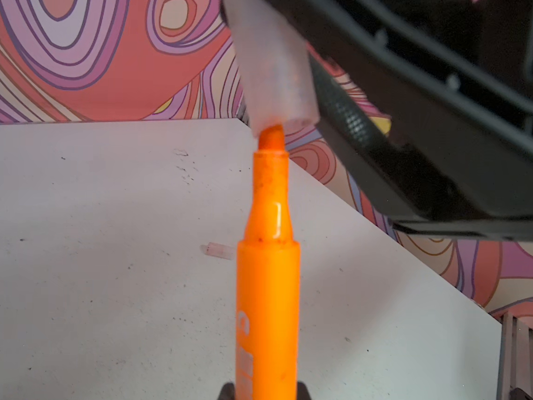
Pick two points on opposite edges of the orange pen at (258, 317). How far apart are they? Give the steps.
Real span ≈ 1.3 cm
Edges: (236, 317), (298, 318)
Apparent span = √((298 - 236)² + (318 - 317)²) = 62 px
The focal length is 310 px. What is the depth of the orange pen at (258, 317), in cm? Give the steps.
Distance = focal length × real span / apparent span = 310 × 1.3 / 62 = 6.5 cm
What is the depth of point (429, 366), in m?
0.40
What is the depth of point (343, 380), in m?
0.34
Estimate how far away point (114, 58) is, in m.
0.54
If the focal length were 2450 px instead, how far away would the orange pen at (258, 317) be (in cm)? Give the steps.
Distance = focal length × real span / apparent span = 2450 × 1.3 / 62 = 51.4 cm
